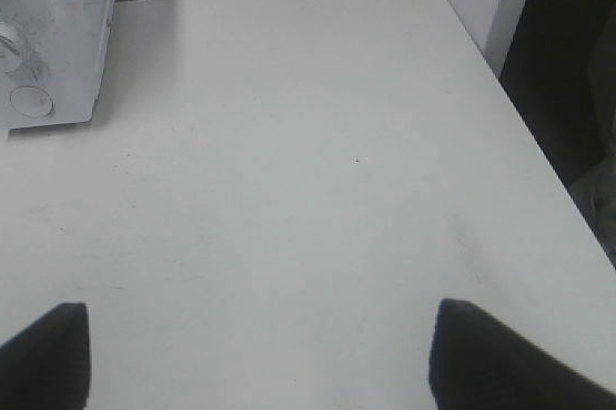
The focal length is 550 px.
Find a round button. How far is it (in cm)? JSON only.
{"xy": [30, 101], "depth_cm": 49.6}
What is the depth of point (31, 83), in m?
0.482
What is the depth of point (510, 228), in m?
0.428
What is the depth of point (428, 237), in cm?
42.5
